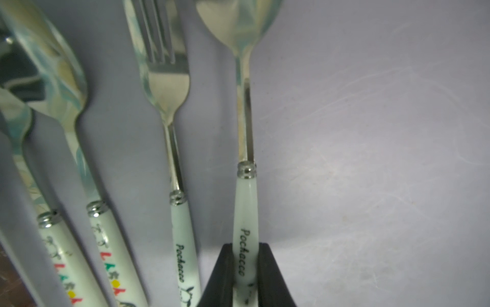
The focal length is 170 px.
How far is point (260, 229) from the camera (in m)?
0.107
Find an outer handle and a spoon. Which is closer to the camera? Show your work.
Outer handle: pixel (182, 233), depth ≈ 9.8 cm
Spoon: pixel (62, 85), depth ≈ 7.6 cm
Compare the depths: 7.6 < 9.8
Closer: spoon
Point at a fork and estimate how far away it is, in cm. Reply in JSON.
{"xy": [162, 63], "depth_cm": 8.0}
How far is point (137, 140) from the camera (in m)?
0.090
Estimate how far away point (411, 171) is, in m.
0.097
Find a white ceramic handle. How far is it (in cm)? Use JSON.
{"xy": [114, 254], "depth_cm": 9.9}
